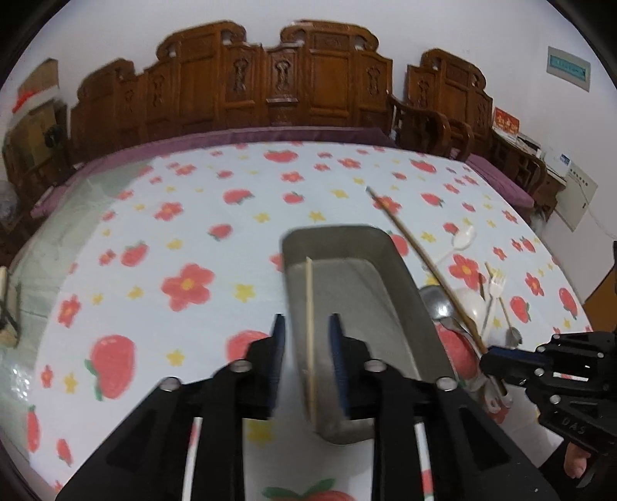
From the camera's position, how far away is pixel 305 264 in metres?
0.285

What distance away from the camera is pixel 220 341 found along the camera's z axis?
0.215 m

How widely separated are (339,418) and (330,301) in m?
0.123

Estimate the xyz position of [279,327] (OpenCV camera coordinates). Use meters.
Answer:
(-0.014, 0.032, 0.114)

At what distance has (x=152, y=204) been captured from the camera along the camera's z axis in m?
0.373

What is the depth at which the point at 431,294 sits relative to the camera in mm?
265

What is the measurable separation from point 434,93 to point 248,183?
1342 millimetres

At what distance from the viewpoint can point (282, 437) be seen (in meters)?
0.157

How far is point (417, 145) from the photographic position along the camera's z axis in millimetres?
832

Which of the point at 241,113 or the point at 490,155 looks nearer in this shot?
the point at 241,113

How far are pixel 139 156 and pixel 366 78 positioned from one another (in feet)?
4.075

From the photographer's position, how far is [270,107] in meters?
1.024

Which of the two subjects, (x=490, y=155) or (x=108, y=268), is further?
(x=490, y=155)

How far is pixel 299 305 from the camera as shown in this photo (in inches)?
9.69

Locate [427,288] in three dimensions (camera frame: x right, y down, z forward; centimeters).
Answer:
(15.1, 3.3, 27.1)

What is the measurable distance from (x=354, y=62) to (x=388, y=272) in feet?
4.139

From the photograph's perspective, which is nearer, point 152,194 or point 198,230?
point 198,230
